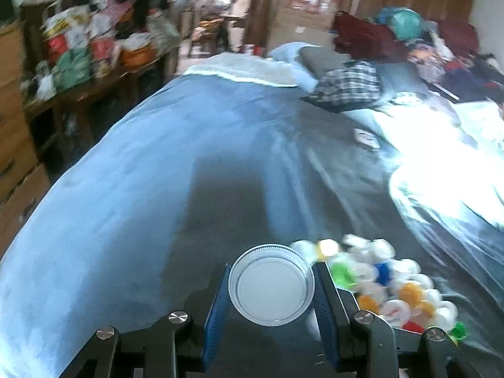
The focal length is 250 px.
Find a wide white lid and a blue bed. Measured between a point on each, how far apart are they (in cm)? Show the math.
Wide white lid: at (271, 285), depth ≈ 11.3 cm
Blue bed: at (138, 192), depth ≈ 30.8 cm
Difference across the image ≈ 18.7 cm
Depth difference = 30.8 - 11.3 = 19.5 cm
Straight-line distance = √(difference across the image² + depth difference²) = √(18.7² + 19.5²) = 27.0 cm
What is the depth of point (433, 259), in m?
0.33
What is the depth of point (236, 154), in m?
0.42
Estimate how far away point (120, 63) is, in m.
1.09
